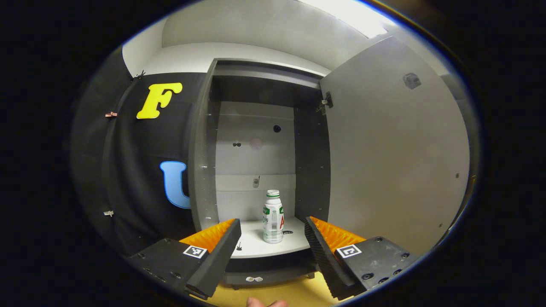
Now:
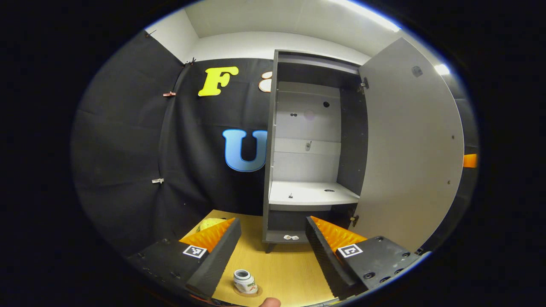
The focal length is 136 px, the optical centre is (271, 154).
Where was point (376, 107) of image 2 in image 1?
[345, 132]
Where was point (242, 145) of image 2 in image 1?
[182, 180]
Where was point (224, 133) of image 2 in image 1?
[162, 165]
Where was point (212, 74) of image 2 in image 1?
[154, 92]
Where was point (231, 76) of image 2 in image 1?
[173, 94]
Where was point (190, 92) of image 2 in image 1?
[130, 113]
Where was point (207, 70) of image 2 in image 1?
[150, 87]
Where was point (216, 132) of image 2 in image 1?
[154, 164]
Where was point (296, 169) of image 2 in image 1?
[244, 210]
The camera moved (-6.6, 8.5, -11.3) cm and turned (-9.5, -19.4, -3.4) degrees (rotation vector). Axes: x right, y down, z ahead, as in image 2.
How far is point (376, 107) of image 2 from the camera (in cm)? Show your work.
Same point in image 1: (345, 132)
Lens distortion: too large to triangulate
Estimated depth ≈ 32.6 cm
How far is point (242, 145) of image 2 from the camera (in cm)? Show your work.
Same point in image 1: (182, 180)
Lens distortion: too large to triangulate
Estimated depth ≈ 84.9 cm
